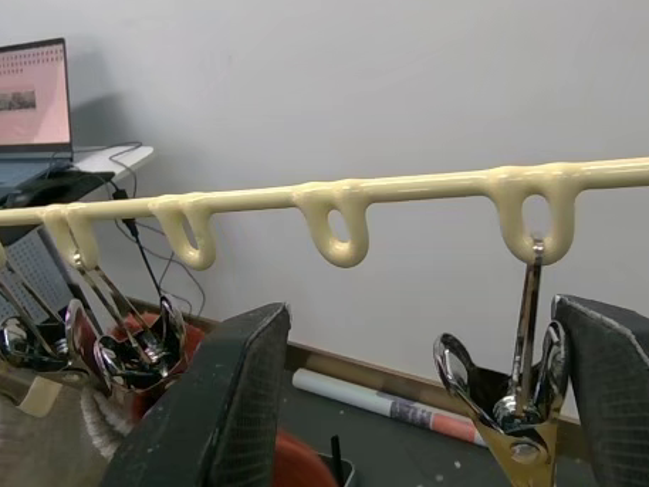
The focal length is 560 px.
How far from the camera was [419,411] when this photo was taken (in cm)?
112.0

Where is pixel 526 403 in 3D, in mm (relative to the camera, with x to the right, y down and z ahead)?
(39, 31, 104)

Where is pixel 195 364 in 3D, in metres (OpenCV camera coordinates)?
(-0.018, 0.017, 0.081)

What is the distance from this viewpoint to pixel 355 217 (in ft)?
0.368

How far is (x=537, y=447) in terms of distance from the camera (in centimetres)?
10.6

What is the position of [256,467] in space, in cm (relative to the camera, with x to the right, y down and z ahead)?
(-0.9, 3.1, 7.6)

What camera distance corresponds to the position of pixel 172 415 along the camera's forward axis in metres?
0.071

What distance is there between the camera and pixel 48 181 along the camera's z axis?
3.449 feet

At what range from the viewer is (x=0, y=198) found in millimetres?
1021

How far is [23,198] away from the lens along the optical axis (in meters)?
1.001

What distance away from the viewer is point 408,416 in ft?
3.688

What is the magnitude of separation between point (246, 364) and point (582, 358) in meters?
0.056

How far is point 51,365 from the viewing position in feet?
0.572
